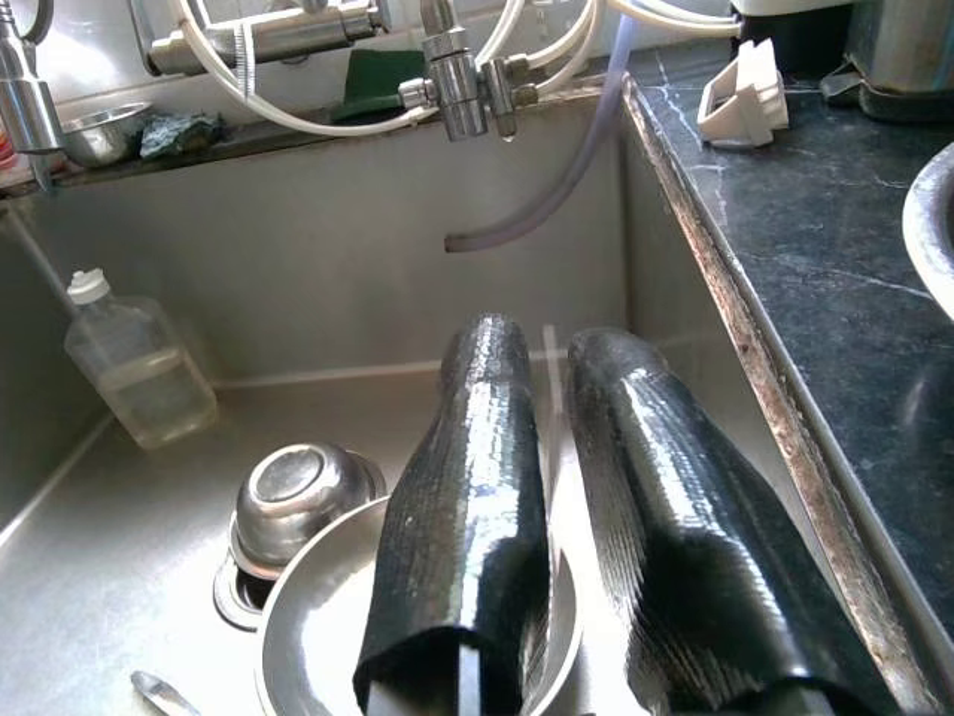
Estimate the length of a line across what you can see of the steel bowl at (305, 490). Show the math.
True size: about 11.1 cm
Edges: (231, 549), (353, 453)
Size in pixels = sqrt((353 - 231)^2 + (549 - 453)^2) = 155 px
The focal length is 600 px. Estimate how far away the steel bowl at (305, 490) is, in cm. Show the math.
Depth = focal length * true size / size in pixels = 600 * 11.1 / 155 = 43.0 cm
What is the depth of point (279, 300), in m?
0.537
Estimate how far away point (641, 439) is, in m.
0.066
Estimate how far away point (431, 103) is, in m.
0.318
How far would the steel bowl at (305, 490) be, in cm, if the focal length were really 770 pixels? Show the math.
Depth = focal length * true size / size in pixels = 770 * 11.1 / 155 = 55.1 cm
